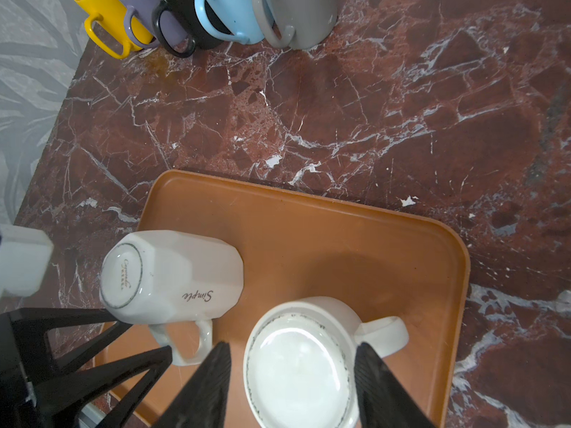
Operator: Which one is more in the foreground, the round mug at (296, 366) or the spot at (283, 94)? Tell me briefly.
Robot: The round mug at (296, 366) is closest.
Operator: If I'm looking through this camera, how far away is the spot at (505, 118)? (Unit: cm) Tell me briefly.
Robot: About 21.6 cm.
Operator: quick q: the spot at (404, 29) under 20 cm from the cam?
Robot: No.
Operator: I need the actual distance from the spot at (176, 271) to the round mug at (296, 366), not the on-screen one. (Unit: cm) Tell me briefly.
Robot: Around 11.3 cm.
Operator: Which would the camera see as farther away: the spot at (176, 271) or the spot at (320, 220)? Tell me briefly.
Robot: the spot at (320, 220)
